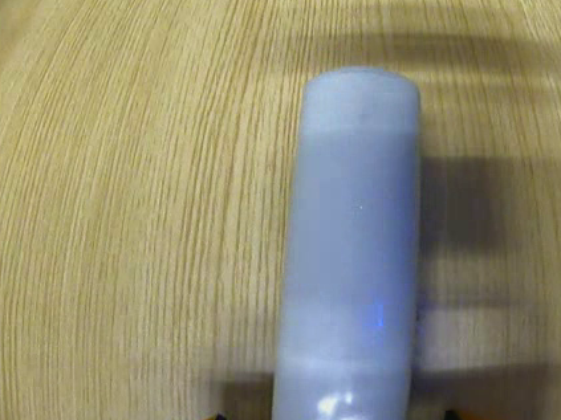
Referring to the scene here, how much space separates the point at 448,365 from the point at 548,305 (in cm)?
4.4

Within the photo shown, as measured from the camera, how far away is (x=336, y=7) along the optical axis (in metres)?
0.19

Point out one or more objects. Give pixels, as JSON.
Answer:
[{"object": "broom", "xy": [346, 257]}]

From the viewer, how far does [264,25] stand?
19.3 centimetres

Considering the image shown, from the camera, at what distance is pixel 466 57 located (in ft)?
0.54

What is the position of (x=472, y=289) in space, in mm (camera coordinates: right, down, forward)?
(67, 31, 134)

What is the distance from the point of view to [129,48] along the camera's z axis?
209 mm

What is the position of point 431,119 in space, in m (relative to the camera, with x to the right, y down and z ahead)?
(0.059, -0.042, 0.158)

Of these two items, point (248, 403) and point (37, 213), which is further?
point (37, 213)

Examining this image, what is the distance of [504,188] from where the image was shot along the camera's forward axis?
0.469 feet

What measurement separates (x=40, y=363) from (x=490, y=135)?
227 millimetres

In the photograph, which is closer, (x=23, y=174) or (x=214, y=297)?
(x=214, y=297)

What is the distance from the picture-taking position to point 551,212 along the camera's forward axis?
0.14 meters

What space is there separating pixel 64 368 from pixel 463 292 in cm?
17.0

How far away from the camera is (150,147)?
0.18m

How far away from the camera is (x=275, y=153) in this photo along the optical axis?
16.9 cm

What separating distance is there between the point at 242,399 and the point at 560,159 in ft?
0.53
